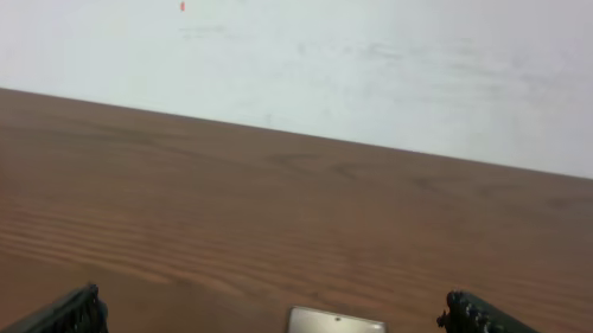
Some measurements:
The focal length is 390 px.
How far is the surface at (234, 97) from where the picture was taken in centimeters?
62.9
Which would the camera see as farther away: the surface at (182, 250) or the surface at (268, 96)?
surface at (268, 96)
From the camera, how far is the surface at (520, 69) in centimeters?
58.4
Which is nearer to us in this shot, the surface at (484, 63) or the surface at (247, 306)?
surface at (247, 306)
